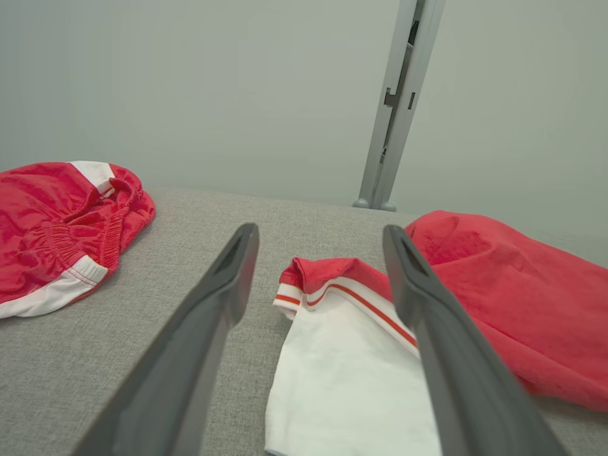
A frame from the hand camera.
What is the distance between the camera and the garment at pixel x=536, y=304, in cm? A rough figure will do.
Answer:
about 22 centimetres
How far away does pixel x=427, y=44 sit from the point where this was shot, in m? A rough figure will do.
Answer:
about 0.59 metres
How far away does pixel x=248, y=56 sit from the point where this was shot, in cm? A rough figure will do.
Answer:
about 60 centimetres
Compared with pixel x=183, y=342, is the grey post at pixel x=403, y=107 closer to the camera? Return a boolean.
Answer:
false
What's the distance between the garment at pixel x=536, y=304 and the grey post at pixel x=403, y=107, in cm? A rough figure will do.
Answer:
about 54 centimetres
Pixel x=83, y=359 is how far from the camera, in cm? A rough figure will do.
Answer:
about 20 centimetres
